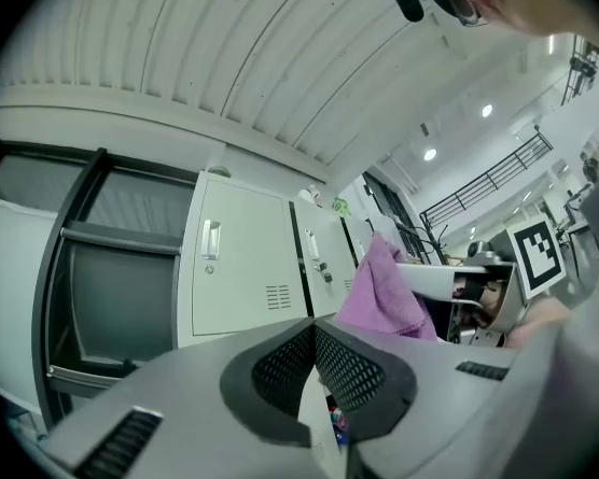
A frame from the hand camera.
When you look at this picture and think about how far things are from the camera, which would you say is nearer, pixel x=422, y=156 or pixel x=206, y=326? Pixel x=206, y=326
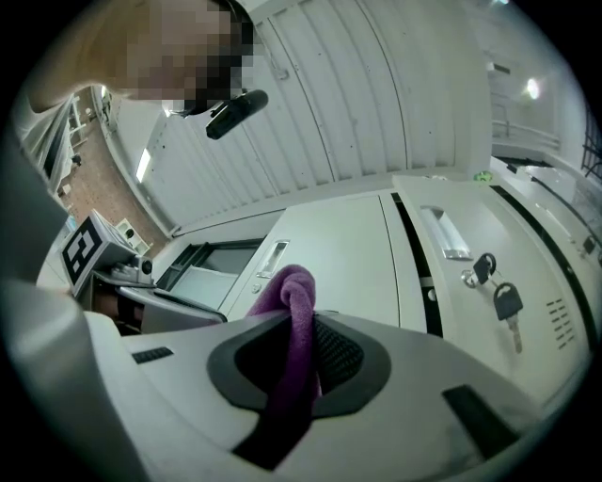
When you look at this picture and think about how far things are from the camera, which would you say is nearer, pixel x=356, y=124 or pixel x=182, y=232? Pixel x=356, y=124
